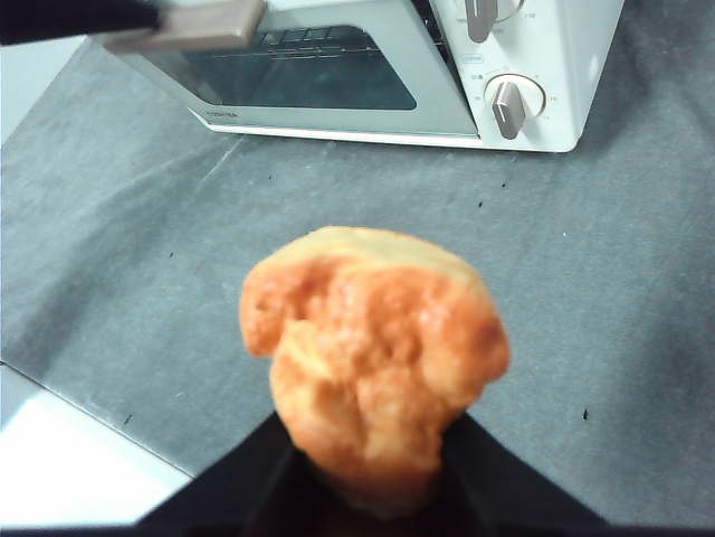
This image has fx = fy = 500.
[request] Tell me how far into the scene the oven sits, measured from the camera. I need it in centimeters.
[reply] approx. 26.7 centimeters
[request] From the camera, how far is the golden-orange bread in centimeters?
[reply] approx. 8.0 centimeters
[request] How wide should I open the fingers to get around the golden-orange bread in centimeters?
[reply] approx. 4.1 centimeters
